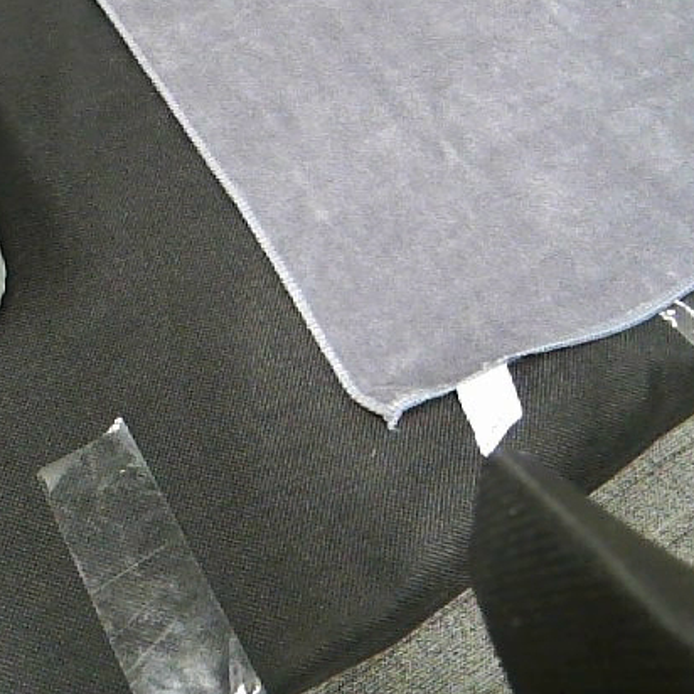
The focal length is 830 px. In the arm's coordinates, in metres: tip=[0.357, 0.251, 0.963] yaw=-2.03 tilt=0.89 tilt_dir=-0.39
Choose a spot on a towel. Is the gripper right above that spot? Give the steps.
Towel: at (455, 147)
Spot straight below the gripper: (264, 677)
Error right in the image ~ 0.104 m
Error up in the image ~ 0.254 m
Image right, in the arm's axes = (cos(yaw), sin(yaw)) = (cos(-2.03), sin(-2.03)) = (-0.443, -0.896)
Image up, in the arm's axes = (-sin(yaw), cos(yaw)) = (0.896, -0.443)
Move = error right * image right + error up * image up = 0.104 * (-0.443, -0.896) + 0.254 * (0.896, -0.443) = (0.182, -0.206) m
Target = tip + move = (0.357, 0.251) + (0.182, -0.206) = (0.539, 0.045) m
Length of the move = sqrt(0.182**2 + (-0.206)**2) = 0.275 m
Lined up (within 0.02 m)? 0.275 >= 0.02, so no
